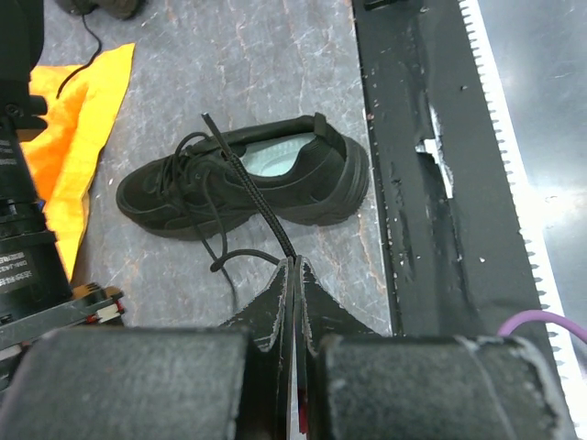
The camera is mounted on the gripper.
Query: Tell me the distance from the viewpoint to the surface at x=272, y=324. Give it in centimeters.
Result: Roughly 8 cm.
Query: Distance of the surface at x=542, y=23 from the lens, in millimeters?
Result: Roughly 354 mm.
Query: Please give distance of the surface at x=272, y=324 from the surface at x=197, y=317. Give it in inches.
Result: Roughly 13 in.
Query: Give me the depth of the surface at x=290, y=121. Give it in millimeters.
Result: Roughly 312 mm.
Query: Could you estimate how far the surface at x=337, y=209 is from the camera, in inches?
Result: Roughly 13 in.
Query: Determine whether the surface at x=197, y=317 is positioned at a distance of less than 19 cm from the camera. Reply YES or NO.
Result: NO.
